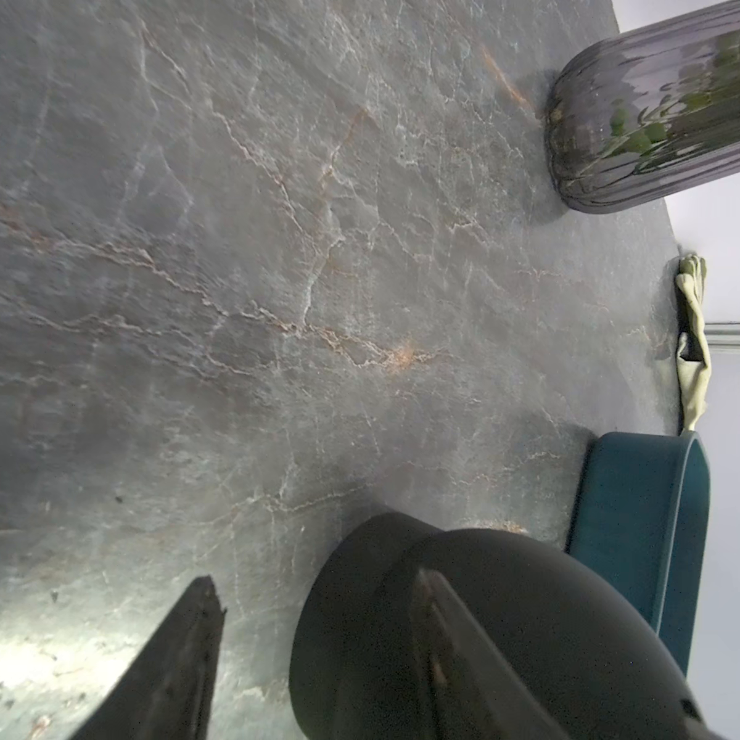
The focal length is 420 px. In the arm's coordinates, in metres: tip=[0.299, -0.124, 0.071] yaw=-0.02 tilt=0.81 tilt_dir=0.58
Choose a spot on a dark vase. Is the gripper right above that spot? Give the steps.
Dark vase: pixel (716, 90)
Spot straight below the gripper: (197, 522)
Offset right in the picture ≈ 0.260 m
Offset up in the picture ≈ 0.184 m
Picture right, in the arm's axes = (cos(yaw), sin(yaw)) = (cos(-0.02), sin(-0.02)) = (1.000, -0.020)
Picture up, in the arm's axes = (-sin(yaw), cos(yaw)) = (0.020, 1.000)
Move = offset right × picture right + offset up × picture up = 0.260 × (1.000, -0.020) + 0.184 × (0.020, 1.000) = (0.264, 0.179) m
New position = tip + move = (0.299, -0.124) + (0.264, 0.179) = (0.563, 0.055) m
Length of the move = √(0.264² + 0.179²) = 0.319 m
Lined up (within 0.02 m)? 0.319 ≥ 0.02, so no
